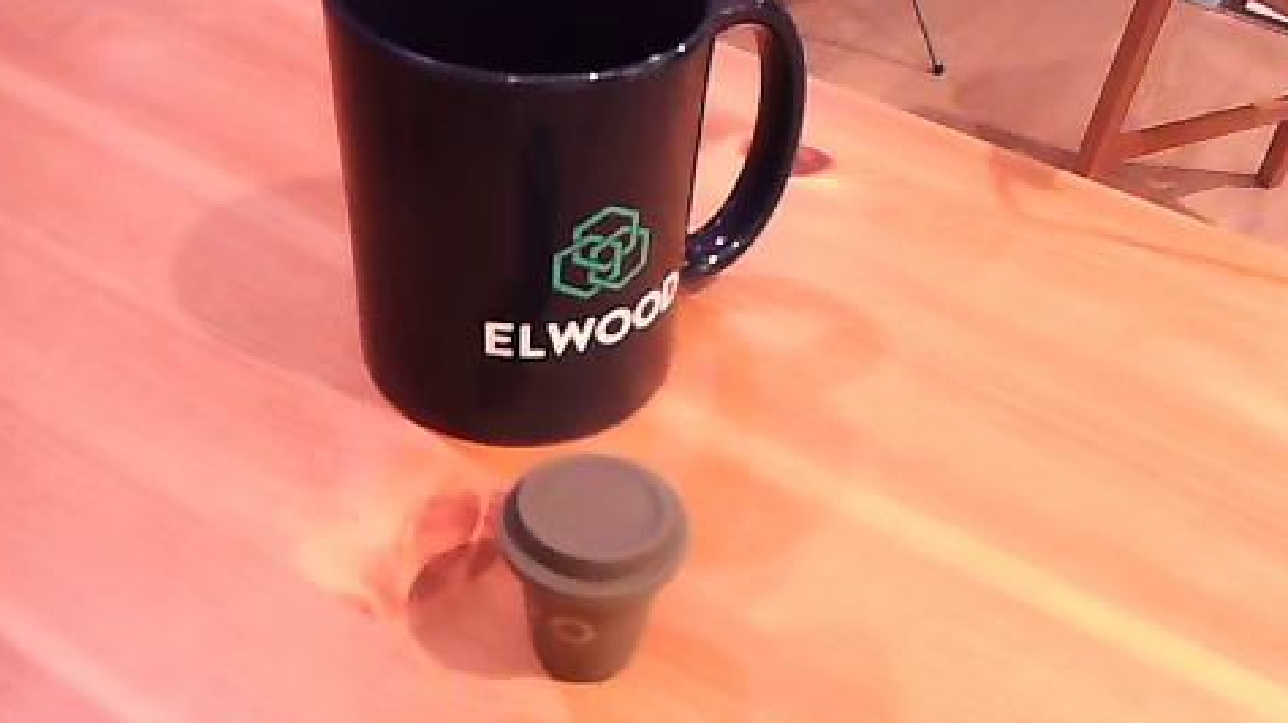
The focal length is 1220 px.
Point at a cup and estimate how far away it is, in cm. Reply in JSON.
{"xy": [593, 528], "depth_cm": 22.7}
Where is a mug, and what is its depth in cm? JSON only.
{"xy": [520, 44], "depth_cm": 30.1}
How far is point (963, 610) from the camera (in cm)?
27.4
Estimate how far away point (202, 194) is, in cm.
35.6
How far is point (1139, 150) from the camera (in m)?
1.654
